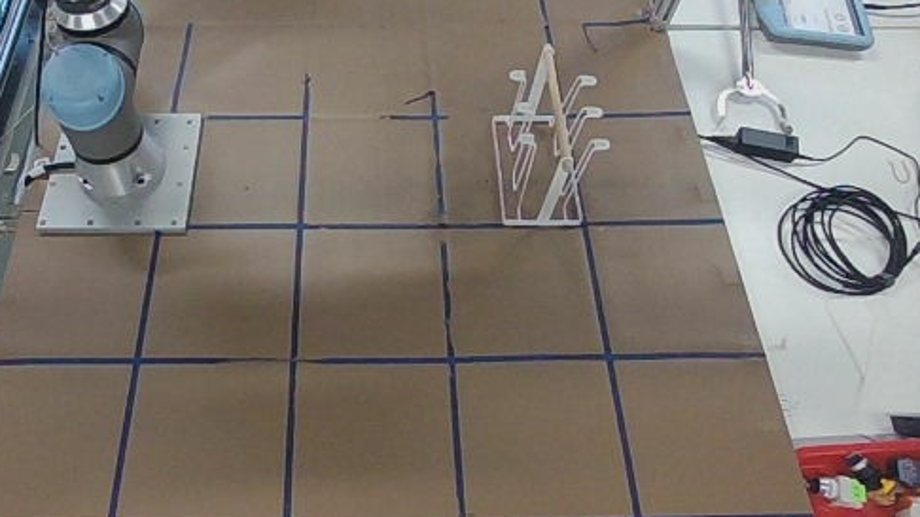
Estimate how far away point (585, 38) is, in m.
1.394
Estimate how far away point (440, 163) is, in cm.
124.5
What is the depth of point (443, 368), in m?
1.054
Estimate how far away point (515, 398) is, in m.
1.031
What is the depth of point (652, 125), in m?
1.277
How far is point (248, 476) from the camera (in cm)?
97.8
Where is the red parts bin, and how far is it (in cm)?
(896, 514), 100.1 cm
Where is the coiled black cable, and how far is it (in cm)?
(841, 239), 123.4 cm
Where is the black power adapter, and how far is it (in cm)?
(780, 144), 133.0 cm
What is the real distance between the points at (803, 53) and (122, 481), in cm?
154.0
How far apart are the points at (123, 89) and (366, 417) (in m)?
0.607
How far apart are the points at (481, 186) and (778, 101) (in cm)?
67.5
